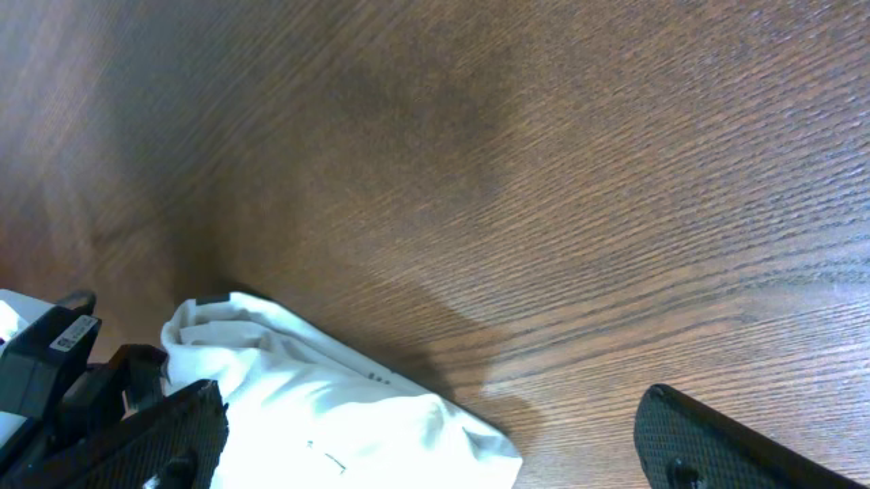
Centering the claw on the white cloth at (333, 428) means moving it 5.0cm to the left and 10.6cm down.
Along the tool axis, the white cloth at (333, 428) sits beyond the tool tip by 9.1cm.
